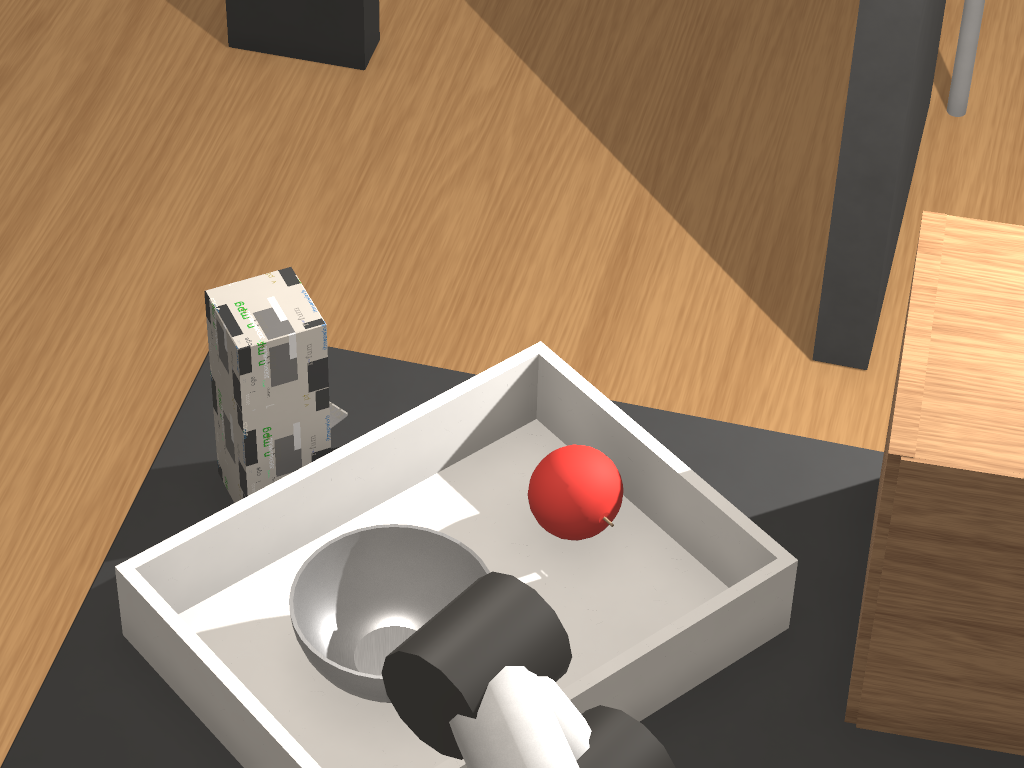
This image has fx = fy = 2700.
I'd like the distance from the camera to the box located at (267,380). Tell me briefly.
About 6.6 feet from the camera.

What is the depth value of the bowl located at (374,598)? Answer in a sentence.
That's 6.7 feet.

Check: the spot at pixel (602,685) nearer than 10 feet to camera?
Yep

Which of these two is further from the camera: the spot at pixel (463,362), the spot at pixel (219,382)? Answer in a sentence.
The spot at pixel (463,362) is the more distant one.

